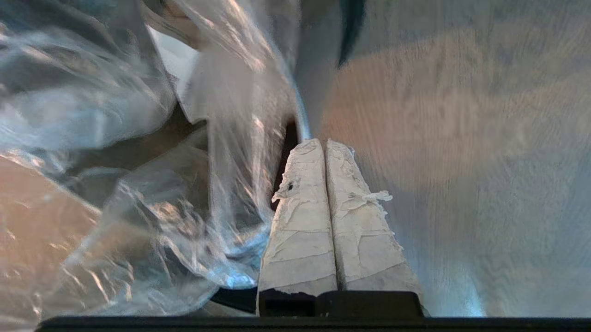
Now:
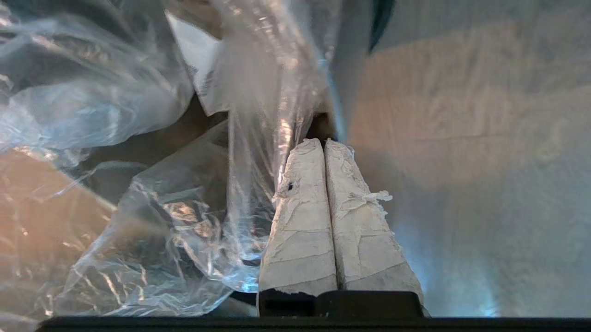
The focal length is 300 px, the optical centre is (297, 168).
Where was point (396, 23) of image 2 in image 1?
[367, 33]
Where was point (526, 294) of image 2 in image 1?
[508, 289]
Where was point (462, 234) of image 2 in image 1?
[444, 233]
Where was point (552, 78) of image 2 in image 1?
[512, 81]
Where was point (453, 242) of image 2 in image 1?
[436, 241]
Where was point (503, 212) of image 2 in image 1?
[480, 209]
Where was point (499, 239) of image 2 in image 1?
[478, 235]
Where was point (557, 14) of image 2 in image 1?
[510, 24]
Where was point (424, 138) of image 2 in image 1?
[400, 140]
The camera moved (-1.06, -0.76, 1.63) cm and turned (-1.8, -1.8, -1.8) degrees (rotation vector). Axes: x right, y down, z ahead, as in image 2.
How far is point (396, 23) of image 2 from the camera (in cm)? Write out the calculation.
Match in image 1: (367, 33)
Lens distortion: small
Without the rotation = (367, 33) rotated by (1.8, 1.8, 1.8) degrees = (383, 23)
Disparity in x = 383 − 396 = -13 px
Pixels from centre = 383 − 297 = 86 px
Depth = (focal length × move right − pixels from centre × move ahead) ÷ disparity = (300 × (-1.06) − 86 × 1.63) ÷ (-13) = (-318 − 140.18) ÷ (-13) = -458.18 ÷ (-13) = 35.2 cm
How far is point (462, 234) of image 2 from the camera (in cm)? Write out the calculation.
Match in image 1: (444, 233)
Lens distortion: small
Without the rotation = (444, 233) rotated by (1.8, 1.8, 1.8) degrees = (453, 229)
Disparity in x = 453 − 462 = -9 px, too small to triangulate
Depth ≈ 57.9 cm
